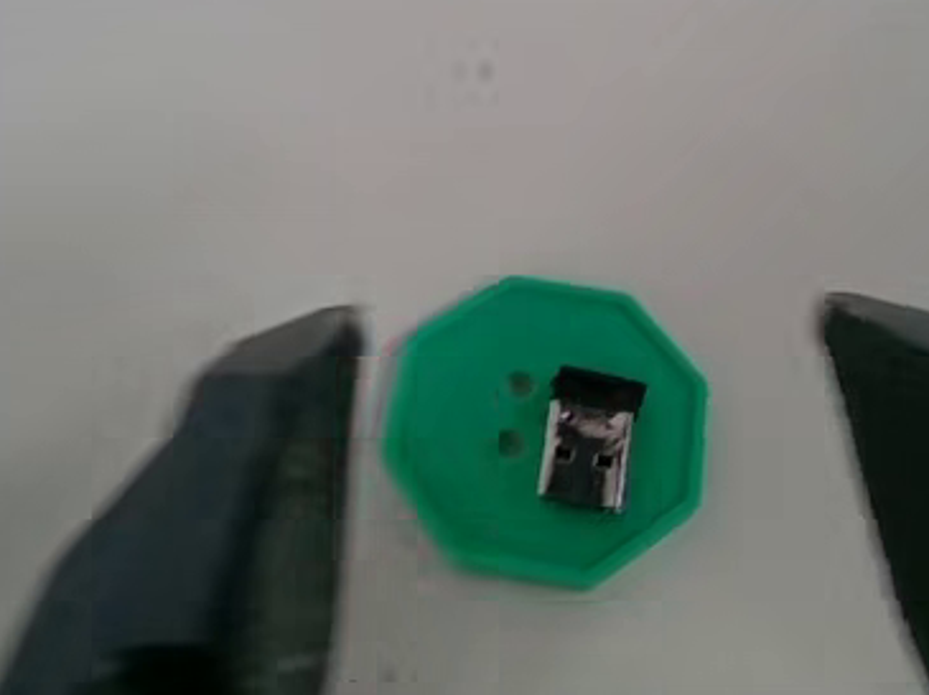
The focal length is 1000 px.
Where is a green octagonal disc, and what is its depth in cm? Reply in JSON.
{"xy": [474, 454], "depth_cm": 14.4}
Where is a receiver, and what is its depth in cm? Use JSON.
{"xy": [584, 444], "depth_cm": 14.2}
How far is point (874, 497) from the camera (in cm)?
8.8
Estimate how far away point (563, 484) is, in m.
0.14
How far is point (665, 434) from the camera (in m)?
0.14
